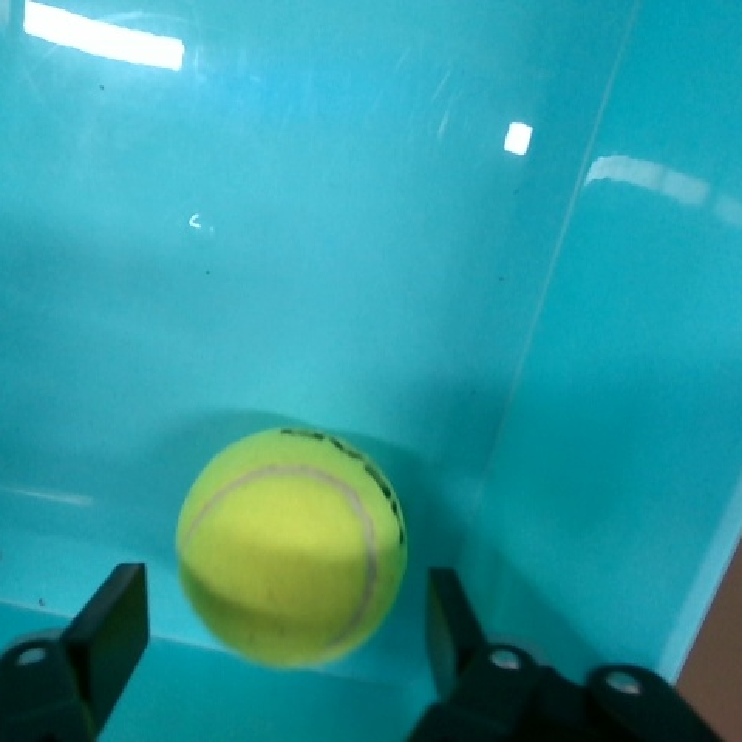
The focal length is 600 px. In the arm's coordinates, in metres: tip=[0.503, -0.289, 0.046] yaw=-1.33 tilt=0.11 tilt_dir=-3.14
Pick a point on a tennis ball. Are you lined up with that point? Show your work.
Tennis ball: pixel (291, 544)
Spot straight below the gripper: (290, 591)
Gap right in the image ≈ 0.001 m
Gap up in the image ≈ 0.020 m
Image right, in the arm's axes = (cos(yaw), sin(yaw)) = (cos(-1.33), sin(-1.33)) = (0.238, -0.971)
Image up, in the arm's axes = (-sin(yaw), cos(yaw)) = (0.971, 0.238)
Move = gap right * image right + gap up * image up = 0.001 * (0.238, -0.971) + 0.020 * (0.971, 0.238) = (0.020, 0.004) m
Target = tip + move = (0.503, -0.289) + (0.020, 0.004) = (0.523, -0.285) m
Length of the move = sqrt(0.020^2 + 0.004^2) = 0.02040 m
Lined up (within 0.02 m)? 0.02040 >= 0.02, so no
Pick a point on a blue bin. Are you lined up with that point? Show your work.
Blue bin: pixel (142, 232)
Spot straight below the gripper: (290, 591)
Gap right in the image ≈ -0.047 m
Gap up in the image ≈ 0.097 m
Image right, in the arm's axes = (cos(yaw), sin(yaw)) = (cos(-1.33), sin(-1.33)) = (0.238, -0.971)
Image up, in the arm's axes = (-sin(yaw), cos(yaw)) = (0.971, 0.238)
Move = gap right * image right + gap up * image up = -0.047 * (0.238, -0.971) + 0.097 * (0.971, 0.238) = (0.083, 0.069) m
Target = tip + move = (0.503, -0.289) + (0.083, 0.069) = (0.586, -0.220) m
Length of the move = sqrt(0.083^2 + 0.069^2) = 0.108 m
Lined up (within 0.02 m)? 0.108 >= 0.02, so no
